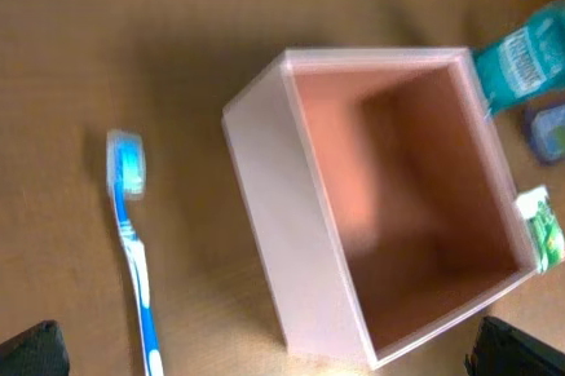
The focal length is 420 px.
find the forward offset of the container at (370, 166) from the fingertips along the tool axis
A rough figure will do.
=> Roughly 30 cm
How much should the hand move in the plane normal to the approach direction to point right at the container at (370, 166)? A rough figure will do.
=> Right by 9 cm and down by 8 cm
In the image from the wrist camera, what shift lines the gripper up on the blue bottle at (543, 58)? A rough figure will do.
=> Right by 26 cm and up by 1 cm
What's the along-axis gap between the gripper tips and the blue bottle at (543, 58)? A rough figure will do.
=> Roughly 35 cm
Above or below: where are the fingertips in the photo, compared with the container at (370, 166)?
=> Below
